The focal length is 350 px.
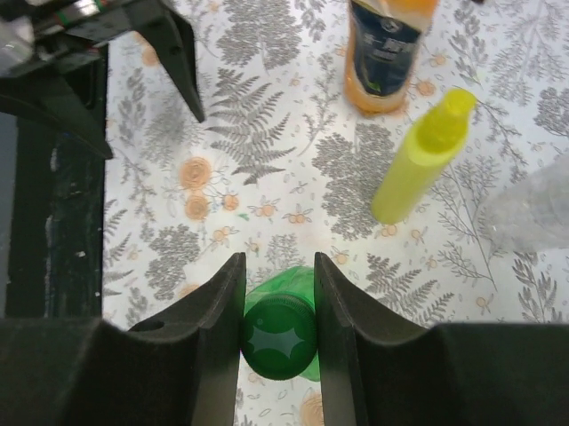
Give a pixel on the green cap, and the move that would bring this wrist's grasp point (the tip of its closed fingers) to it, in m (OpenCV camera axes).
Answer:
[279, 338], offset (0.000, 0.020, -0.037)

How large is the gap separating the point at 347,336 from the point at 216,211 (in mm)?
332

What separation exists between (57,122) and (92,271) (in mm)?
198

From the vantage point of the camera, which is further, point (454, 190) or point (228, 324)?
point (454, 190)

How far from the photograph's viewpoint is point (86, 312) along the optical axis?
0.394 m

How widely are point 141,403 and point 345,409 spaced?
4.7 cm

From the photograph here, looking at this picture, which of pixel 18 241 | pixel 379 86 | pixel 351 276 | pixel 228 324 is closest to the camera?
pixel 228 324

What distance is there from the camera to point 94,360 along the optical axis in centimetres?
3.7

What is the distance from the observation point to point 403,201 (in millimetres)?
278

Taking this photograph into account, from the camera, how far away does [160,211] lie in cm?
40.2

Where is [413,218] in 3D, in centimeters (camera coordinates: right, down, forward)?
(13.3, 0.2, 36.0)

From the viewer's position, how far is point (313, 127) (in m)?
0.396

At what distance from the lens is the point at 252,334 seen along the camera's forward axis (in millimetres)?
114

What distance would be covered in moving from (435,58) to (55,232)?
0.490 m

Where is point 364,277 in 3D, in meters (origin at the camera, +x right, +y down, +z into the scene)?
(0.082, 0.062, 0.355)

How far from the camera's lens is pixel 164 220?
399mm

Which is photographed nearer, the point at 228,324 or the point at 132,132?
the point at 228,324

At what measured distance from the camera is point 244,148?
15.84 inches
